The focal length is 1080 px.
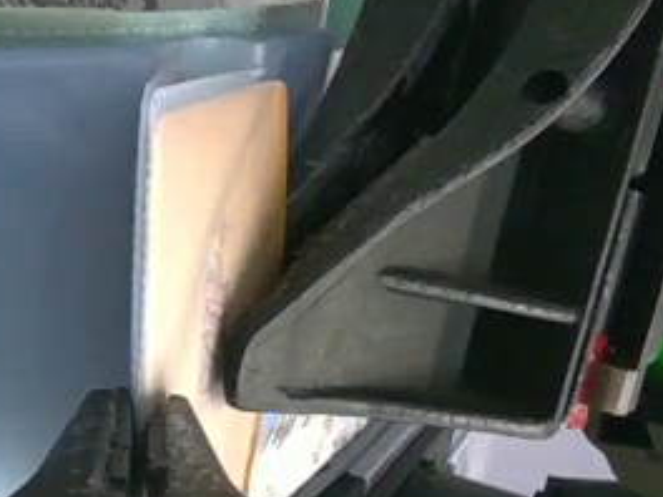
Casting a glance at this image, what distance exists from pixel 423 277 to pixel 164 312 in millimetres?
61

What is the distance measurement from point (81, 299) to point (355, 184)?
0.063 meters

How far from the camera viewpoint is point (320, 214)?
0.198 meters

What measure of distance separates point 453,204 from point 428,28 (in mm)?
42

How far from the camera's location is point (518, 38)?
0.204 meters

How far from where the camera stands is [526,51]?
202mm

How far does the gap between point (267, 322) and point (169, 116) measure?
46 mm

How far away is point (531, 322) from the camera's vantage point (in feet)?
0.690

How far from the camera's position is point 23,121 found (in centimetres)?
15.1

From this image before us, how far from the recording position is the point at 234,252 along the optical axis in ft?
0.535

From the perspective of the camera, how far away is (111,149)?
160 millimetres

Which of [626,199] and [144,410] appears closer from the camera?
[144,410]

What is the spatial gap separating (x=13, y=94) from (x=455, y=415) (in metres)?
0.098

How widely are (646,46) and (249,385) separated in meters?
0.099

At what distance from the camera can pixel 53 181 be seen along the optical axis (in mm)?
155

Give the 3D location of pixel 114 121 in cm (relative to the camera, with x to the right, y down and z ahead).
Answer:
(-3.3, -1.9, 15.9)

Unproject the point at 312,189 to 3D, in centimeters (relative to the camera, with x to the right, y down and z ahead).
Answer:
(-0.4, -1.0, 19.6)

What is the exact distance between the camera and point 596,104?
207mm

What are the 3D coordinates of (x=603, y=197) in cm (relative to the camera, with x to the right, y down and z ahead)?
(4.9, -0.9, 20.9)
